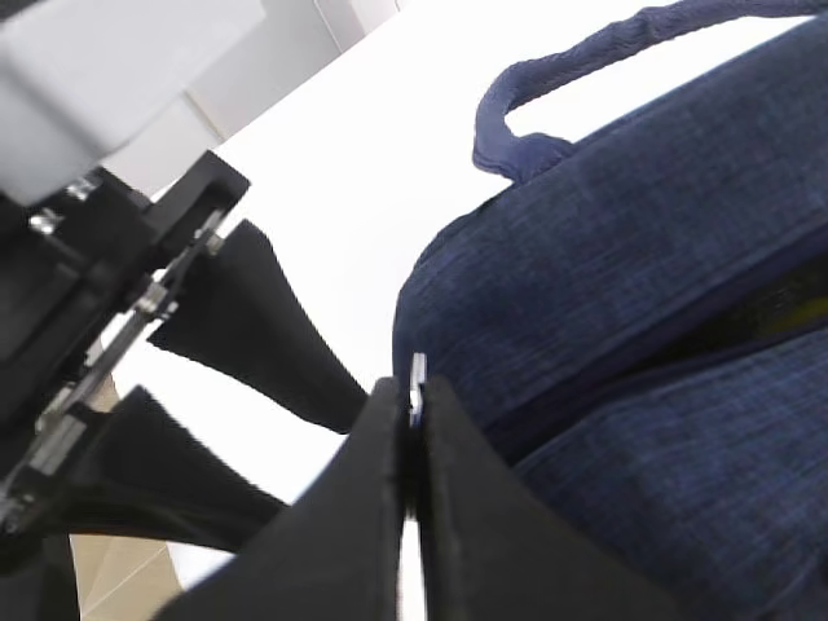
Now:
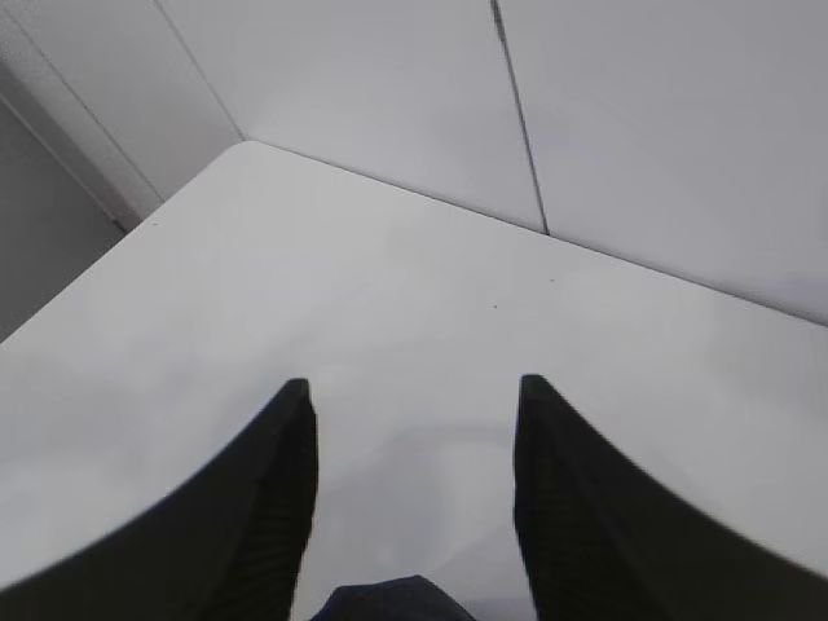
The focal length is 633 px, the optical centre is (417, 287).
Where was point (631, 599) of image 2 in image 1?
on the gripper
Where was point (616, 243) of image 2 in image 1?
out of view
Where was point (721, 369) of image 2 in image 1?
out of view
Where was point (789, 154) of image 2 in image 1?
out of view
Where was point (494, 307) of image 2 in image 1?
out of view
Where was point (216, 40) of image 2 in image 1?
out of view
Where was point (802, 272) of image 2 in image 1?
out of view
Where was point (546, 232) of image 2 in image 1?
out of view
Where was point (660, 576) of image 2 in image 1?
on the gripper
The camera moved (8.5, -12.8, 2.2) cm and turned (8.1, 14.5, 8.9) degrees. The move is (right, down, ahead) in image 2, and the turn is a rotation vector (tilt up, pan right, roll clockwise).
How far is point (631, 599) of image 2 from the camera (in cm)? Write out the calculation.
Match in image 1: it moves with the camera, so can't triangulate
Depth by eye ≈ 6.0 cm
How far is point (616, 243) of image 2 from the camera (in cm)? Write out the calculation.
Match in image 1: out of view, so can't triangulate
Depth by eye ≈ 45.7 cm
